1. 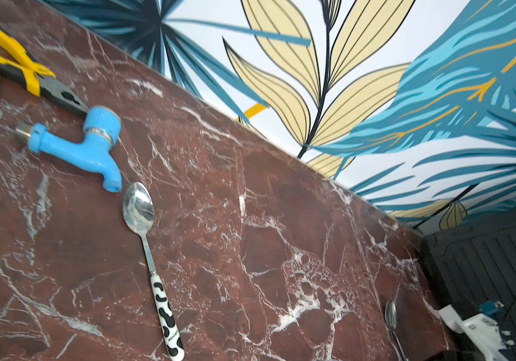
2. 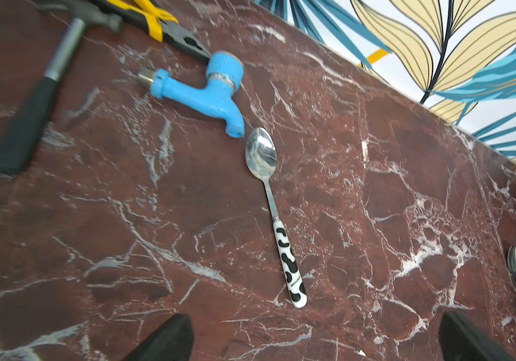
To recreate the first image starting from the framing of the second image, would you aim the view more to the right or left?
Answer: Right
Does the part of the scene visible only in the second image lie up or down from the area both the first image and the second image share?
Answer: Down
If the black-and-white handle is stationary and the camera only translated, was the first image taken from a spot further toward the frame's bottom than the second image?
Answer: No
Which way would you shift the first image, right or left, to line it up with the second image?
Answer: Right
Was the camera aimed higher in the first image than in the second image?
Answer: Yes
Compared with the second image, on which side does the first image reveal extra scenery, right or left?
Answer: Right
